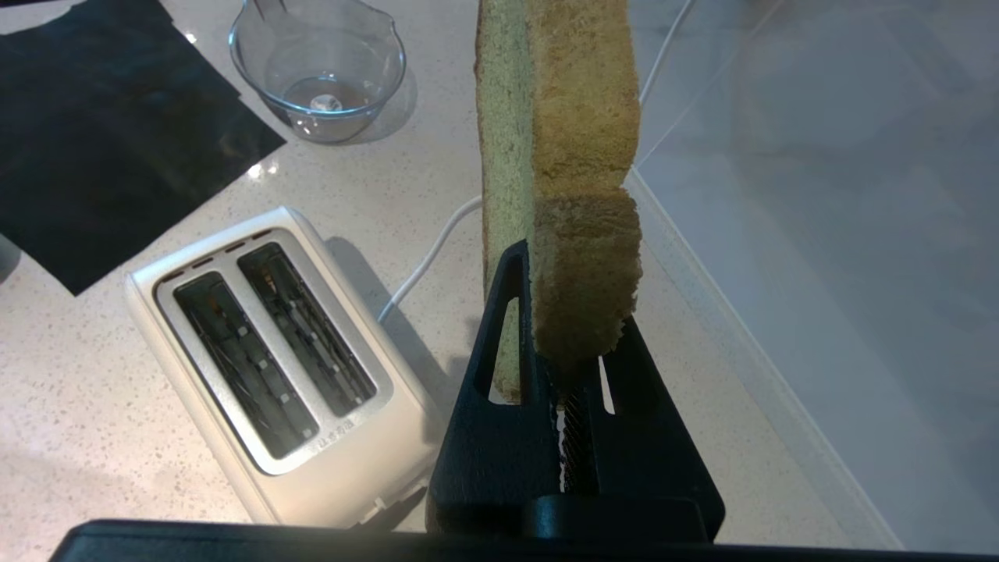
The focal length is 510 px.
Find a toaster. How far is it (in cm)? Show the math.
Pixel: (273, 350)
Endpoints: (209, 237), (373, 512)
Apparent span = √((373 − 209)² + (512 − 237)²) = 320 px
True span ≈ 21.3 cm
Distance = focal length × true span / apparent span = 510 × 21.3 / 320 = 33.9 cm
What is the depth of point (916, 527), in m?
0.525
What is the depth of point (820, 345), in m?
0.533
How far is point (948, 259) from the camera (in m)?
0.411
